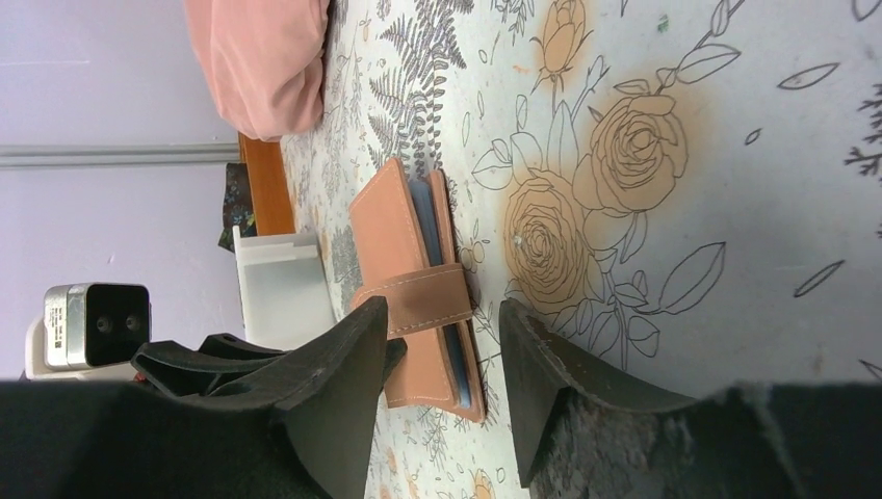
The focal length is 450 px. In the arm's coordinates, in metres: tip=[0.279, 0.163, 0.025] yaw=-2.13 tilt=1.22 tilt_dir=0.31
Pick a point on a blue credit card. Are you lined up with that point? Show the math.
Blue credit card: pixel (420, 191)
Spot straight below the gripper: (500, 299)
Offset right in the image ~ -0.049 m
Offset up in the image ~ 0.034 m
Image right, in the arm's axes = (cos(yaw), sin(yaw)) = (cos(-2.13), sin(-2.13)) = (-0.531, -0.848)
Image up, in the arm's axes = (-sin(yaw), cos(yaw)) = (0.848, -0.531)
Move = offset right * image right + offset up * image up = -0.049 * (-0.531, -0.848) + 0.034 * (0.848, -0.531) = (0.055, 0.023) m
New position = tip + move = (0.279, 0.163) + (0.055, 0.023) = (0.334, 0.186) m
Length of the move = sqrt(0.055**2 + 0.023**2) = 0.060 m
Lined up (within 0.02 m)? 0.060 >= 0.02, so no
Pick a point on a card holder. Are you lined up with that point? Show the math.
Card holder: pixel (423, 290)
Spot straight below the gripper: (500, 299)
Offset right in the image ~ -0.021 m
Offset up in the image ~ 0.000 m
Image right, in the arm's axes = (cos(yaw), sin(yaw)) = (cos(-2.13), sin(-2.13)) = (-0.531, -0.848)
Image up, in the arm's axes = (-sin(yaw), cos(yaw)) = (0.848, -0.531)
Move = offset right * image right + offset up * image up = -0.021 * (-0.531, -0.848) + 0.000 * (0.848, -0.531) = (0.011, 0.018) m
New position = tip + move = (0.279, 0.163) + (0.011, 0.018) = (0.290, 0.181) m
Length of the move = sqrt(0.011**2 + 0.018**2) = 0.021 m
Lined up (within 0.02 m)? 0.021 >= 0.02, so no
